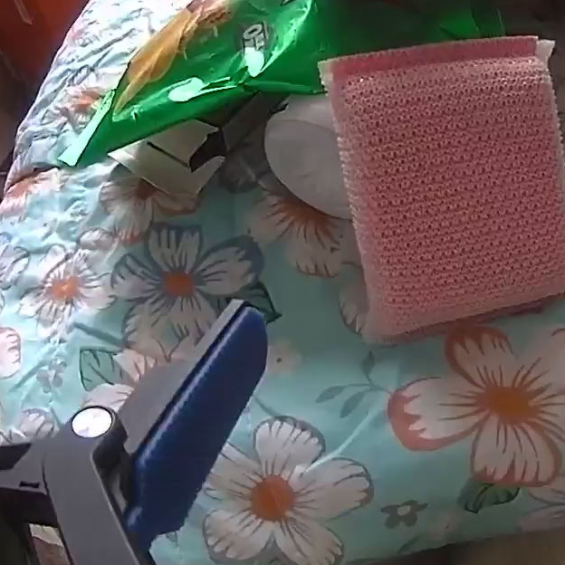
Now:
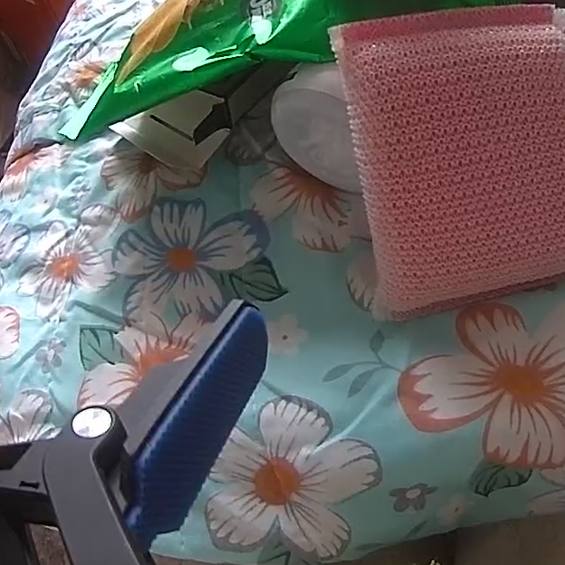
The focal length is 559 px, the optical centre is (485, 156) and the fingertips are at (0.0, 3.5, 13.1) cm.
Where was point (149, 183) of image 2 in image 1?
[147, 208]
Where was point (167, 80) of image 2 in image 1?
[163, 109]
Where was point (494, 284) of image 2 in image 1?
[481, 308]
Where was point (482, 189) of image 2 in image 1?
[467, 218]
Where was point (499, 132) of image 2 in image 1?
[483, 163]
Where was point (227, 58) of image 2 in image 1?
[221, 89]
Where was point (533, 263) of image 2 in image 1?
[519, 288]
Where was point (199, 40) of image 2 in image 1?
[194, 70]
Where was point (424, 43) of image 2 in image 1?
[410, 76]
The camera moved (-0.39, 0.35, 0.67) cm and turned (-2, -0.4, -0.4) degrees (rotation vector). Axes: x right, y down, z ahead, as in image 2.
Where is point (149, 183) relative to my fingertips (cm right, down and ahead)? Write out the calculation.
Match in image 1: (147, 208)
Lens distortion: too large to triangulate
Depth ≈ 24.3 cm
Right of the camera ≈ -16.8 cm
Down from the camera ≈ 1.3 cm
From the fingertips = (right, down, depth) - fingertips = (-16.8, 1.3, 24.3) - (0.0, 3.5, 13.1) = (-16.8, -2.2, 11.2) cm
Between the fingers? no
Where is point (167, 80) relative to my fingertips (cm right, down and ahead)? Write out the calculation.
Match in image 1: (163, 109)
Lens distortion: too large to triangulate
Depth ≈ 20.4 cm
Right of the camera ≈ -13.2 cm
Down from the camera ≈ -3.2 cm
From the fingertips = (right, down, depth) - fingertips = (-13.2, -3.2, 20.4) - (0.0, 3.5, 13.1) = (-13.2, -6.7, 7.3) cm
Between the fingers? no
